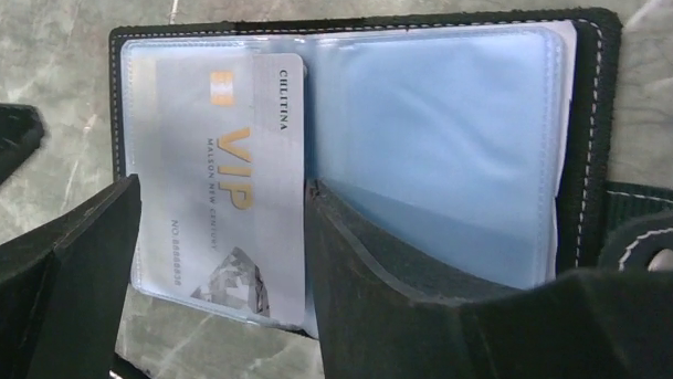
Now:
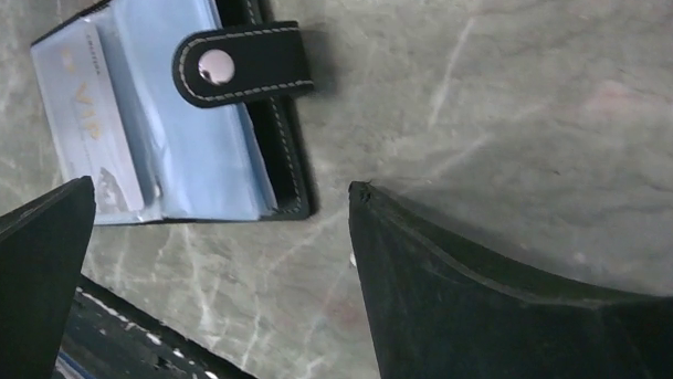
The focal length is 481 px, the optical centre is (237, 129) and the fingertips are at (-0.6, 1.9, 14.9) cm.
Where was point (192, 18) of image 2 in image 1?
[519, 137]
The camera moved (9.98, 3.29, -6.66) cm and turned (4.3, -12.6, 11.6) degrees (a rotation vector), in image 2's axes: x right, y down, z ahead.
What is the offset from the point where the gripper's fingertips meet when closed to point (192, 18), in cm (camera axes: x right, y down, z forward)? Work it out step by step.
Match in image 1: (519, 137)
Lens distortion: small
With the camera's turn undone = (519, 137) rotated by (-4.3, 12.6, -11.6) degrees = (683, 99)
Parallax in x = 683 - 192 = 491 px
Pixels from centre = 683 - 237 = 446 px
Depth = (focal length · move right - pixels from centre · move ahead) / parallax = (481 · 9.98 - 446 · (-6.66)) / 491 = (4800.38 - (-2970.36)) / 491 = 7770.74 / 491 = 15.8 cm
Right of the camera = (x - centre x) · depth / focal length = (192 - 237) · 15.8 / 481 = -1.5 cm
Down from the camera = (y - centre y) · depth / focal length = (18 - 129) · 15.8 / 481 = -3.6 cm
Offset = (right, down, depth) - fingertips = (-1.5, -3.6, 15.8) - (-0.6, 1.9, 14.9) = (-0.9, -5.5, 0.9) cm
Between the fingers? no
